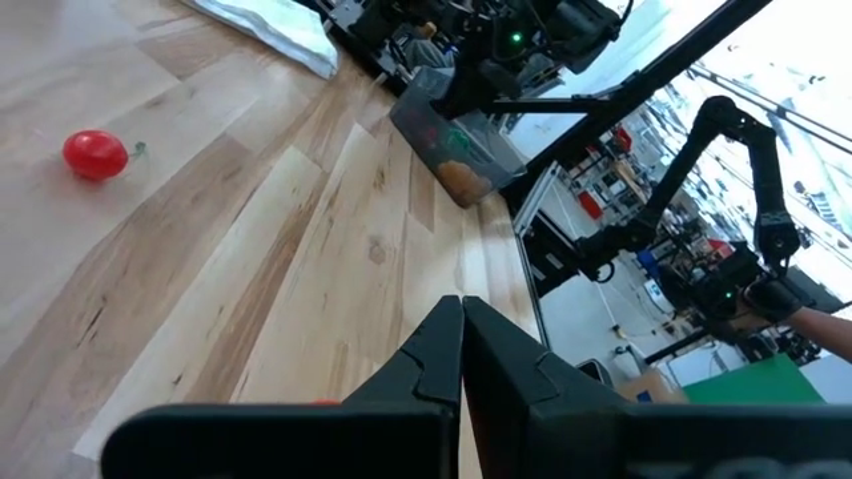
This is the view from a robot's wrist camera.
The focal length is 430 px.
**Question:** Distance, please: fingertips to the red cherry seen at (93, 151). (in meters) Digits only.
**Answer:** 0.212

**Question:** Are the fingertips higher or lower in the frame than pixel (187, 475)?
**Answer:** higher

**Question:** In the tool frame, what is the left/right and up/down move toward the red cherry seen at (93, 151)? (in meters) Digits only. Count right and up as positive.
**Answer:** -0.175, 0.026

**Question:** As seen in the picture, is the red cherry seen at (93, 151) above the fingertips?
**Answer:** yes

